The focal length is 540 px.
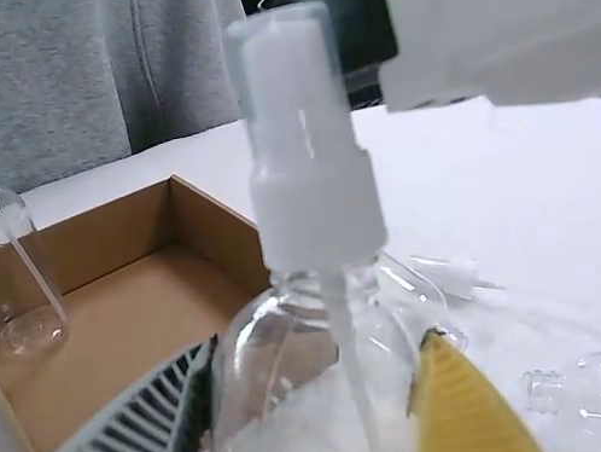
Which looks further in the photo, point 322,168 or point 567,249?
point 567,249

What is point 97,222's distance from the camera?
0.370 metres

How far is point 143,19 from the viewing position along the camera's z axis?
20.69 inches

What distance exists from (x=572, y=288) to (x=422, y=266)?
0.304 feet

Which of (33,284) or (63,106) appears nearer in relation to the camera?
(33,284)

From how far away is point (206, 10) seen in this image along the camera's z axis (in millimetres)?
557

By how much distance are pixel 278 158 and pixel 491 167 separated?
0.437 metres

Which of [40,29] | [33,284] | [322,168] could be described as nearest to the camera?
[322,168]

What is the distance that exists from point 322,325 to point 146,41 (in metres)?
0.502

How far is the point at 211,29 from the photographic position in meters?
0.569

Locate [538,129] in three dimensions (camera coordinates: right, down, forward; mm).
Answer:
(235, -94, 560)

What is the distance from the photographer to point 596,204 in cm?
44.3

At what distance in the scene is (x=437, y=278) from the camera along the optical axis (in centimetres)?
36.3

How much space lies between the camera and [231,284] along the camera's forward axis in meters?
0.376

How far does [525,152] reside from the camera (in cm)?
51.9

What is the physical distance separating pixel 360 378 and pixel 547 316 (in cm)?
27.1

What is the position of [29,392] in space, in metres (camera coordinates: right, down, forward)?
(-0.157, 0.096, 0.305)
